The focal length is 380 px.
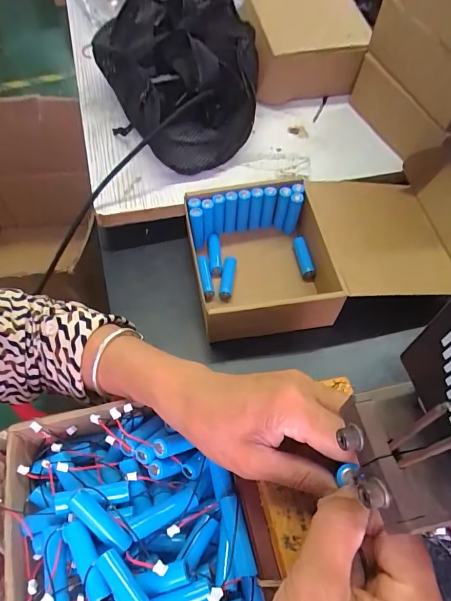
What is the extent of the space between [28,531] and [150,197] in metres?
0.359

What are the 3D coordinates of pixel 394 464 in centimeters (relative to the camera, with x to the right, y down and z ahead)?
(6.4, 6.5, 13.8)

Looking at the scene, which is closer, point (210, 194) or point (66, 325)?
point (66, 325)

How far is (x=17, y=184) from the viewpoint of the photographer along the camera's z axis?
753 mm

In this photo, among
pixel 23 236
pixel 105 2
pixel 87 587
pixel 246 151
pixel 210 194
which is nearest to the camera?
pixel 87 587

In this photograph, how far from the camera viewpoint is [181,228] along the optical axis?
1.572 feet

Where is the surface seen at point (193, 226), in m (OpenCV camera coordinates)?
(-0.038, -0.068, 0.434)

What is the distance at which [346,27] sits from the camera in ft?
2.556

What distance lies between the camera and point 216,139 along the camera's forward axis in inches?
20.27

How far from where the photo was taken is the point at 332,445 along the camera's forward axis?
7.24 inches

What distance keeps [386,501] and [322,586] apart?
4.3 centimetres

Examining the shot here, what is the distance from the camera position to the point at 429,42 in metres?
0.619

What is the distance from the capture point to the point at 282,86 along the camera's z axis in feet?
1.942

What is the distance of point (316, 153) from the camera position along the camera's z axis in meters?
0.524

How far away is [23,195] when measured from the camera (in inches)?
30.29

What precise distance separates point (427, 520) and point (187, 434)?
0.130 m

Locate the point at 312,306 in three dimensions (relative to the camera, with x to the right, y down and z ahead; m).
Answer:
(0.080, 0.015, 0.367)

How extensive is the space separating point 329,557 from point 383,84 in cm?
63.2

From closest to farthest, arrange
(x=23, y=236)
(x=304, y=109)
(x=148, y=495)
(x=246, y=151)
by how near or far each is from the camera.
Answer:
(x=148, y=495)
(x=246, y=151)
(x=304, y=109)
(x=23, y=236)

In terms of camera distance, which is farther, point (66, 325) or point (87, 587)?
point (66, 325)

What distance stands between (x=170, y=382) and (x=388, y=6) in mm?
532

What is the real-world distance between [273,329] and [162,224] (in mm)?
192

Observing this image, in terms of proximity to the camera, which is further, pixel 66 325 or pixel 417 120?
pixel 417 120
